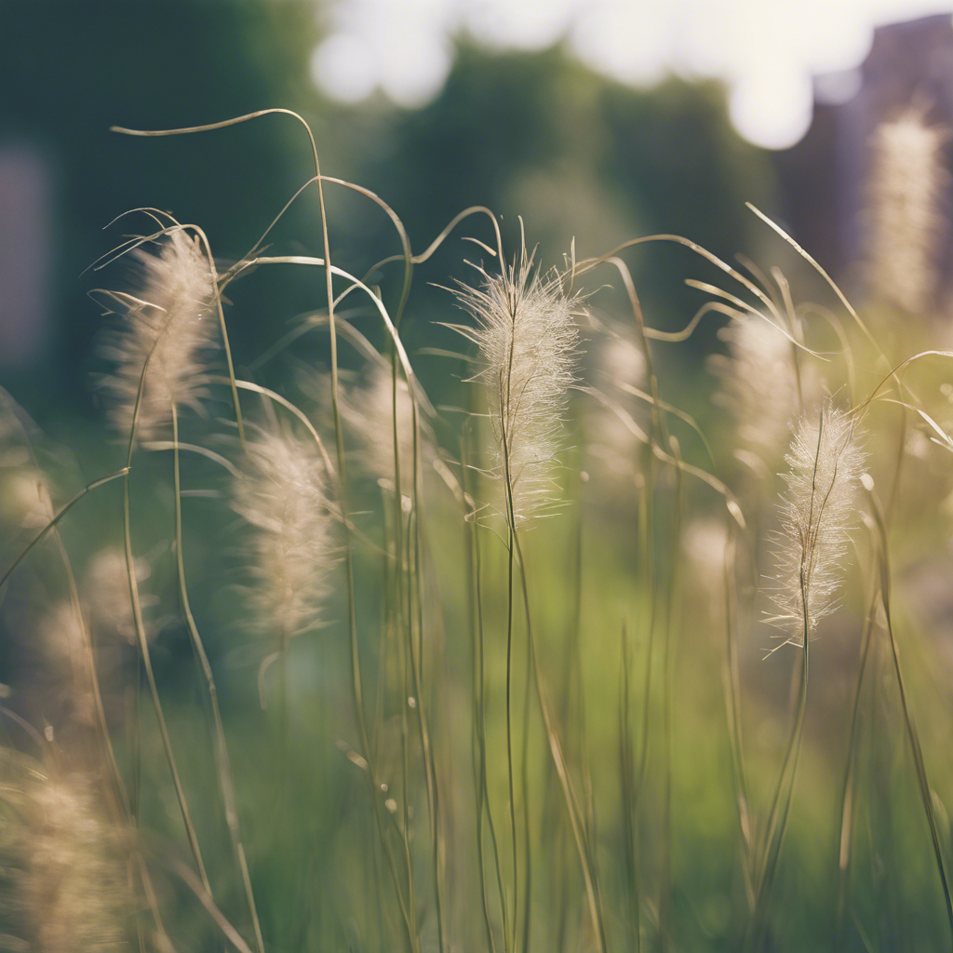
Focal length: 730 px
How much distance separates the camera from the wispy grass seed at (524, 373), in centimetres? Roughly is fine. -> 21 centimetres.
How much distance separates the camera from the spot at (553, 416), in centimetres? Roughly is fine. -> 22 centimetres.
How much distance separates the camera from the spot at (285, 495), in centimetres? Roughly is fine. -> 28 centimetres.
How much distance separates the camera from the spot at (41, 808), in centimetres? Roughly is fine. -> 23 centimetres.
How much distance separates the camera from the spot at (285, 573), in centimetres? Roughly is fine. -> 28 centimetres.
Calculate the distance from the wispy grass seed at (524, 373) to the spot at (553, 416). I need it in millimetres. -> 19 millimetres.
